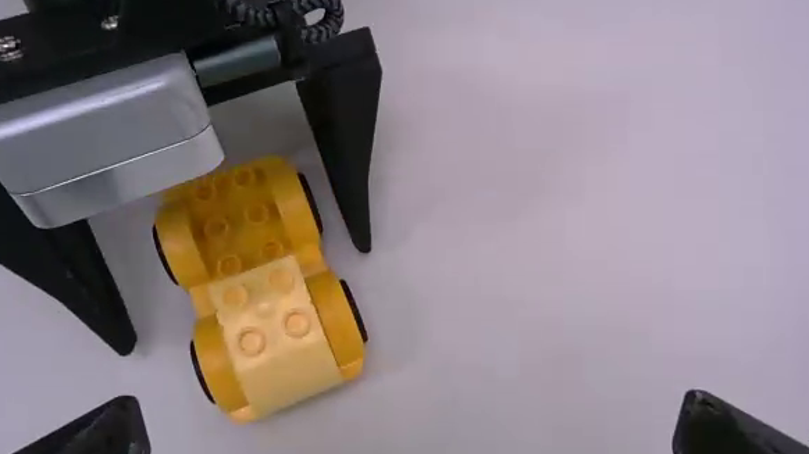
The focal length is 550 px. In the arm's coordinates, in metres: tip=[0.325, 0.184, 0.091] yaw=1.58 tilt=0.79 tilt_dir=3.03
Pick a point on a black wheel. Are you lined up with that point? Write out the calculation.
Black wheel: pixel (356, 313)
Going straight down, the gripper lands at: (376, 418)
Offset right in the image ≈ -0.009 m
Offset up in the image ≈ 0.040 m
Image right, in the arm's axes = (cos(yaw), sin(yaw)) = (cos(1.58), sin(1.58)) = (-0.009, 1.000)
Image up, in the arm's axes = (-sin(yaw), cos(yaw)) = (-1.000, -0.009)
Move = offset right * image right + offset up * image up = -0.009 * (-0.009, 1.000) + 0.040 * (-1.000, -0.009) = (-0.040, -0.009) m
New position = tip + move = (0.325, 0.184) + (-0.040, -0.009) = (0.285, 0.175) m
Distance to move = sqrt((-0.040)^2 + (-0.009)^2) = 0.041 m
Lined up (within 0.02 m)? 0.041 >= 0.02, so no
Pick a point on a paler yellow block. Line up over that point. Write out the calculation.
Paler yellow block: pixel (278, 329)
Going straight down, the gripper lands at: (376, 418)
Offset right in the image ≈ -0.036 m
Offset up in the image ≈ 0.029 m
Image right, in the arm's axes = (cos(yaw), sin(yaw)) = (cos(1.58), sin(1.58)) = (-0.009, 1.000)
Image up, in the arm's axes = (-sin(yaw), cos(yaw)) = (-1.000, -0.009)
Move = offset right * image right + offset up * image up = -0.036 * (-0.009, 1.000) + 0.029 * (-1.000, -0.009) = (-0.029, -0.036) m
New position = tip + move = (0.325, 0.184) + (-0.029, -0.036) = (0.296, 0.148) m
Distance to move = sqrt((-0.029)^2 + (-0.036)^2) = 0.046 m
Lined up to begin with (within 0.02 m)? 0.046 >= 0.02, so no
